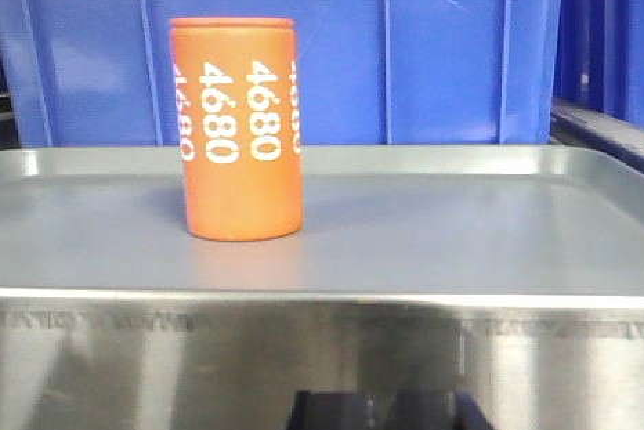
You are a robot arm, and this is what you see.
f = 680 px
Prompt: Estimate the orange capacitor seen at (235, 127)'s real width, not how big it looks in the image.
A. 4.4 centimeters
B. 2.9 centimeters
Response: A

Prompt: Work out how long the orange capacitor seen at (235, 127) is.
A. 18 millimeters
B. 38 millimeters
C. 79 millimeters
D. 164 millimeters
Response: C

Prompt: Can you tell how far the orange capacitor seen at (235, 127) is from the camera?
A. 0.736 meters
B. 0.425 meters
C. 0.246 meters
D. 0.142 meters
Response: C

